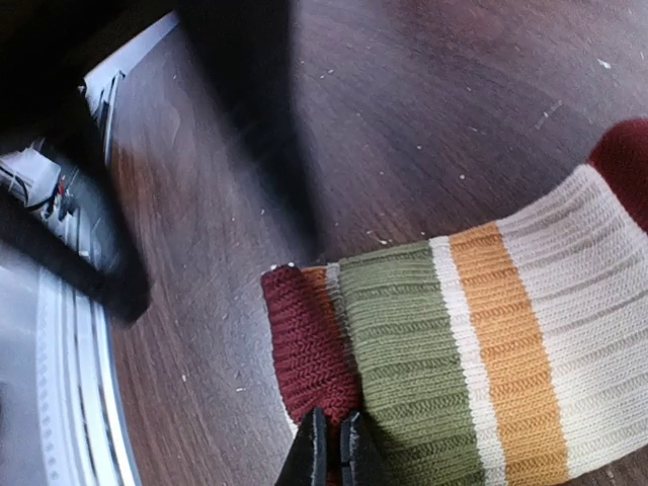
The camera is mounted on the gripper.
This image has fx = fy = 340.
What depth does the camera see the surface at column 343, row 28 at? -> It's about 18.4 cm away.
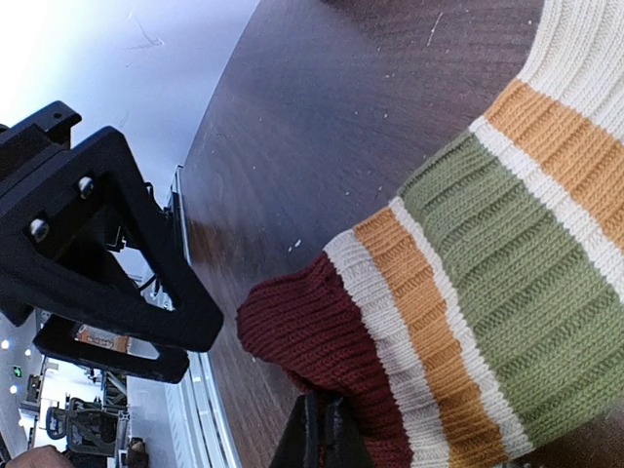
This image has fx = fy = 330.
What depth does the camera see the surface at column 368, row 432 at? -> It's about 8.3 cm away.
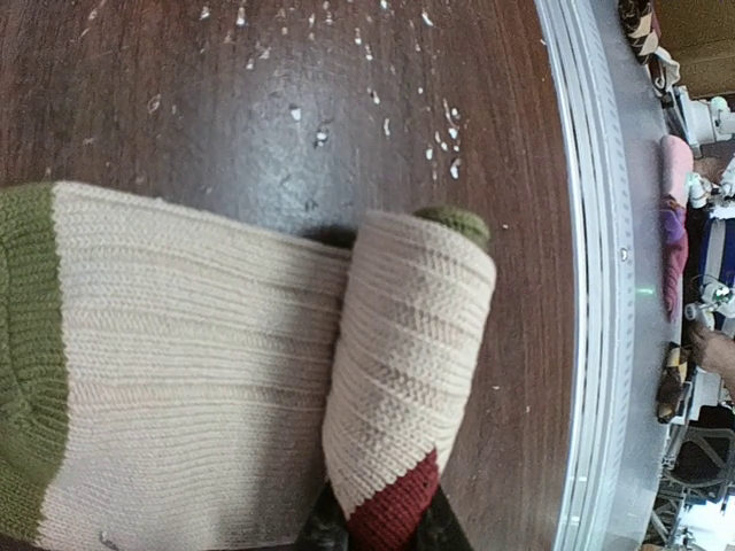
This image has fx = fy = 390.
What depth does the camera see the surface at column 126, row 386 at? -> It's about 6.0 cm away.
